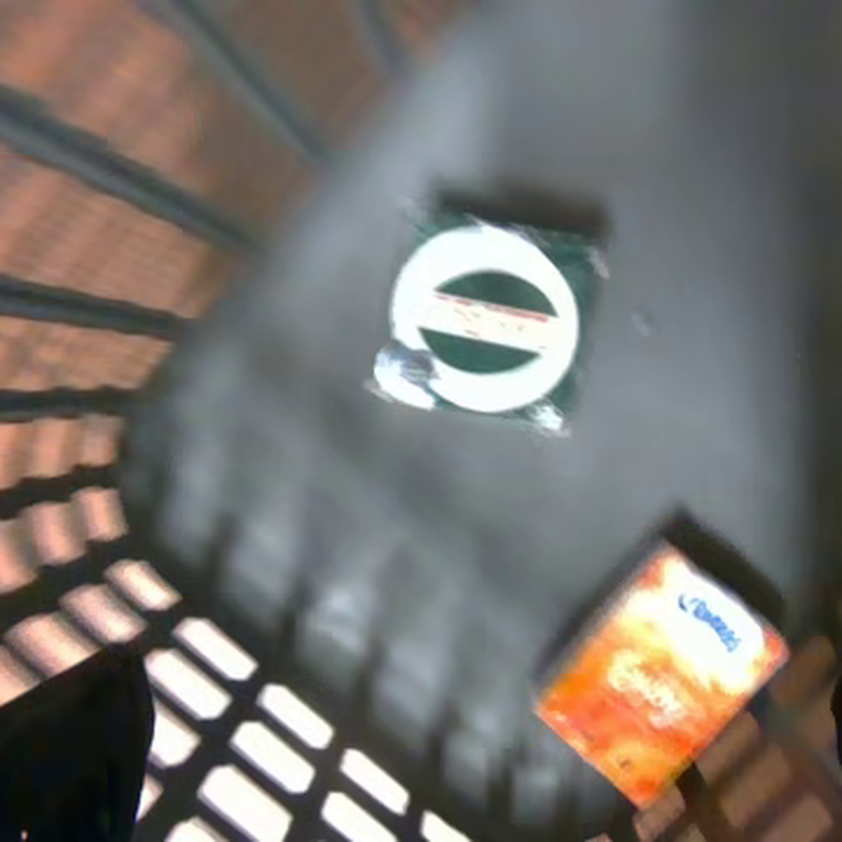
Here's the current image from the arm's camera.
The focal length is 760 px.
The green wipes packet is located 167 millimeters from the end effector's fingertips.
